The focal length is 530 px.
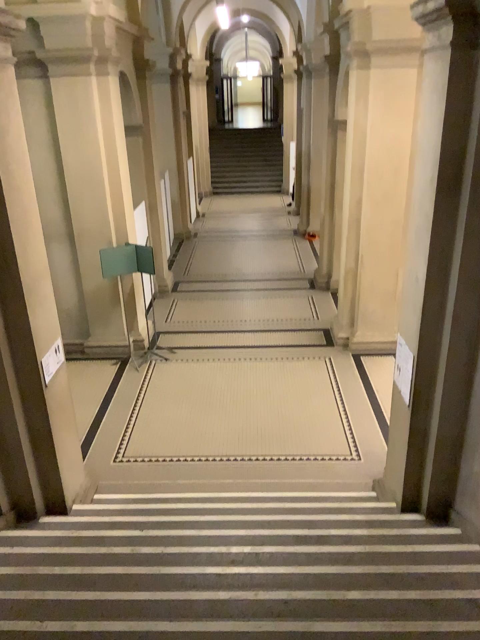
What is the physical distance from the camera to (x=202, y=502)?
481cm

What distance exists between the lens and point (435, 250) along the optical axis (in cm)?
368

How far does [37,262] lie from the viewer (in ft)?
13.4

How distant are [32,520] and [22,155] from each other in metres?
2.89

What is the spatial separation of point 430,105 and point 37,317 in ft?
10.6

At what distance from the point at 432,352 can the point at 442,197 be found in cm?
112

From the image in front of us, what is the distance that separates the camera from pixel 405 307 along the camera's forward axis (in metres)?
4.31

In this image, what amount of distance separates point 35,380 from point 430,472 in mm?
3169

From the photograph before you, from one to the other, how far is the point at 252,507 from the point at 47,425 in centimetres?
189

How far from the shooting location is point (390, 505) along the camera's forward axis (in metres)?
4.61

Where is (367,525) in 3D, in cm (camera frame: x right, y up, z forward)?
(101, -166, 417)

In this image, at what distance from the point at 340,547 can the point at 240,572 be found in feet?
2.58

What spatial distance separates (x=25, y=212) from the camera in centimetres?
385

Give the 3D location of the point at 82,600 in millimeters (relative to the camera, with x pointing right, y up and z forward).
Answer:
(-865, -1587, 2939)

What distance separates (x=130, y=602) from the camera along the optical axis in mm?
2932

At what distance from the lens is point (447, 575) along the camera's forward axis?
3.19 metres

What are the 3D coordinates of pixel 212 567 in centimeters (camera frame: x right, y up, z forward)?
(-17, -163, 341)

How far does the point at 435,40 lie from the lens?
335 centimetres
